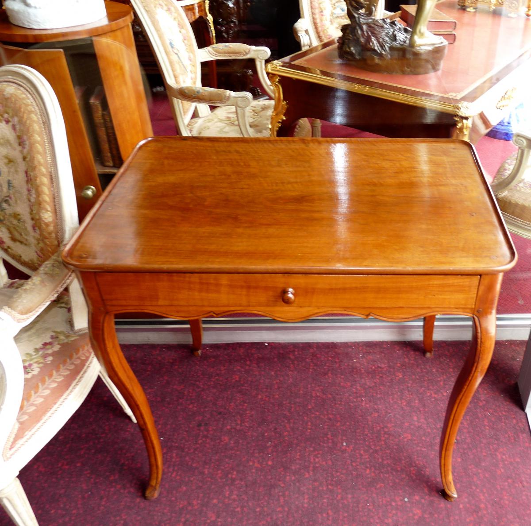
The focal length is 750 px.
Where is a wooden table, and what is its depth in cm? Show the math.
Position in the image: (295, 245)
Endpoints: (66, 249), (509, 242)
Apparent span = √((509 − 66)² + (249 − 242)²) = 443 px
Physical span ≈ 91.8 cm
Depth = focal length × physical span / apparent span = 750 × 91.8 / 443 = 155.4 cm
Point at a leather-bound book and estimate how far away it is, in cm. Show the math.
Position in the image: (101, 124)
Endpoints: (95, 88), (106, 165)
Apparent span = √((106 − 95)² + (165 − 88)²) = 78 px
Physical span ≈ 21.3 cm
Depth = focal length × physical span / apparent span = 750 × 21.3 / 78 = 204.8 cm
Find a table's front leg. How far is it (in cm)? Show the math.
Position in the image: (470, 374)
Endpoints: (445, 497), (496, 274)
Apparent span = √((496 − 445)² + (497 − 274)²) = 229 px
Physical span ≈ 48.9 cm
Depth = focal length × physical span / apparent span = 750 × 48.9 / 229 = 160.2 cm
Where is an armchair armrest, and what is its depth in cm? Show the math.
Position in the image: (217, 100)
Endpoints: (169, 86), (247, 112)
Apparent span = √((247 − 169)² + (112 − 86)²) = 82 px
Physical span ≈ 24.3 cm
Depth = focal length × physical span / apparent span = 750 × 24.3 / 82 = 222.3 cm
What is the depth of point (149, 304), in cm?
153.5
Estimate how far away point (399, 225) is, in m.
1.54
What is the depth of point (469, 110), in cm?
196.0
